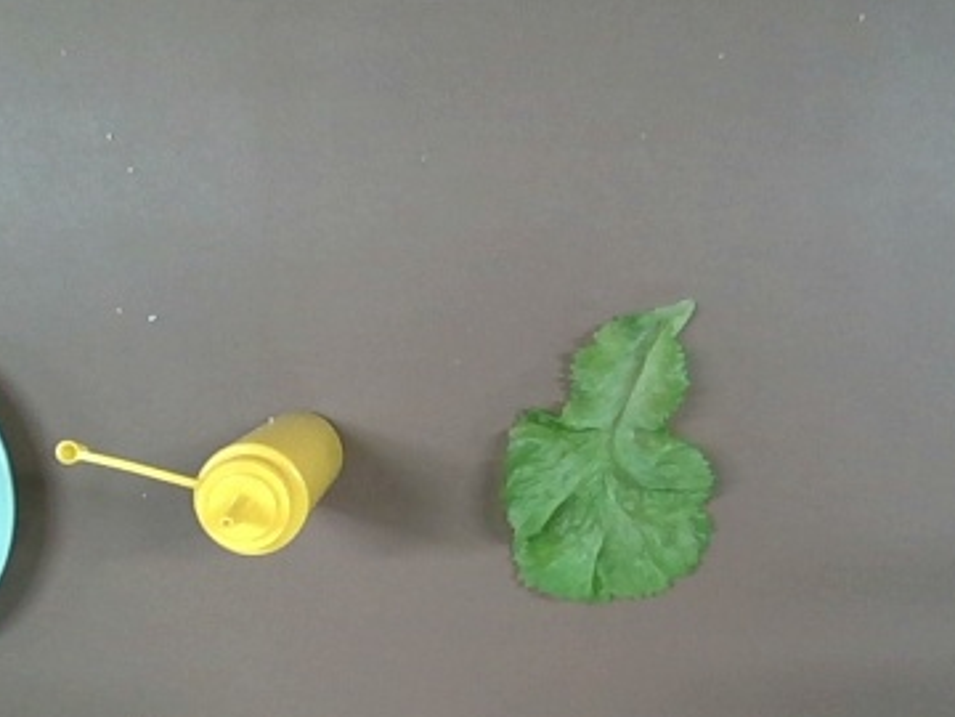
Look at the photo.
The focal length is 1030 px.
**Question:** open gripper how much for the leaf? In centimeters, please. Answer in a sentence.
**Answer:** The leaf has a width of 9.8 centimeters.

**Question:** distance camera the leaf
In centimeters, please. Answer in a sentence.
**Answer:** From where the picture was taken, the leaf is about 55.3 centimeters away.

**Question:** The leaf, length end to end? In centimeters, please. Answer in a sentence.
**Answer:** The real-world length of the leaf comes to approximately 14.3 centimeters.

